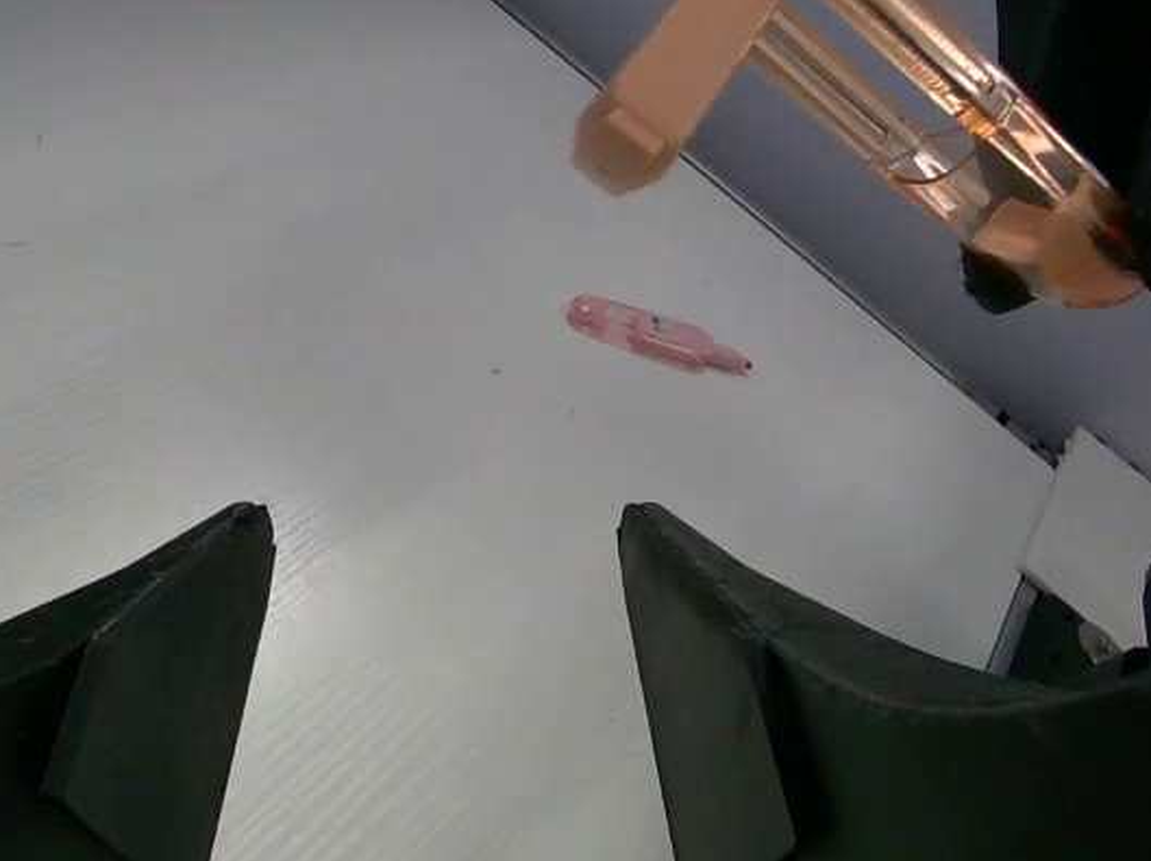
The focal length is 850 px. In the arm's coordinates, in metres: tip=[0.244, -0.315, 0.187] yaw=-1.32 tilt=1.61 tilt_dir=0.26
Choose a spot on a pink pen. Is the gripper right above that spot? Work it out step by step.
Pink pen: at (666, 338)
Going straight down, the gripper lands at: (270, 816)
Offset right in the picture ≈ 0.181 m
Offset up in the picture ≈ 0.271 m
Picture right, in the arm's axes = (cos(yaw), sin(yaw)) = (cos(-1.32), sin(-1.32)) = (0.248, -0.969)
Picture up, in the arm's axes = (-sin(yaw), cos(yaw)) = (0.969, 0.248)
Move = offset right × picture right + offset up × picture up = 0.181 × (0.248, -0.969) + 0.271 × (0.969, 0.248) = (0.307, -0.108) m
Target = tip + move = (0.244, -0.315) + (0.307, -0.108) = (0.551, -0.423) m
Length of the move = √(0.307² + (-0.108)²) = 0.325 m
Lined up (within 0.02 m)? 0.325 ≥ 0.02, so no
